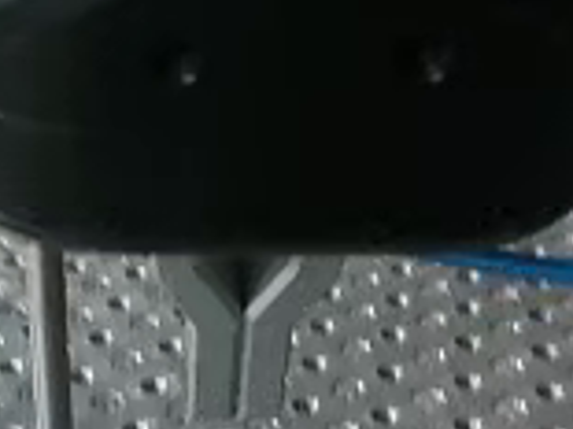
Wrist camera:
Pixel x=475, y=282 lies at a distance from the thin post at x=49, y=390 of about 16 cm.
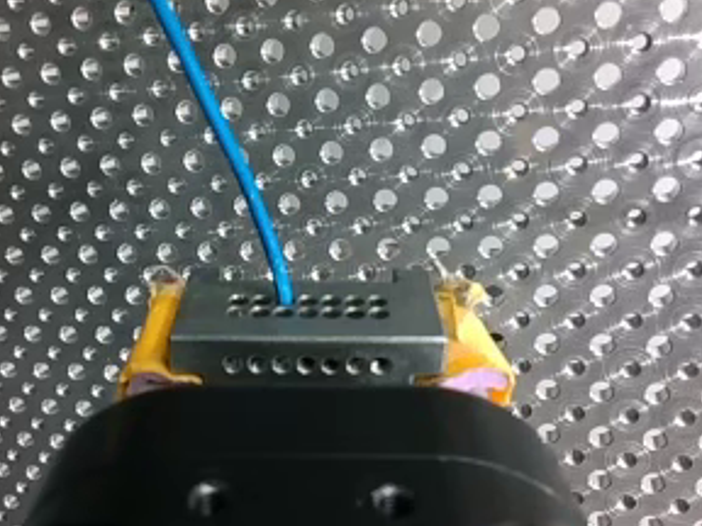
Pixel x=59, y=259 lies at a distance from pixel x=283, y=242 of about 12 cm.
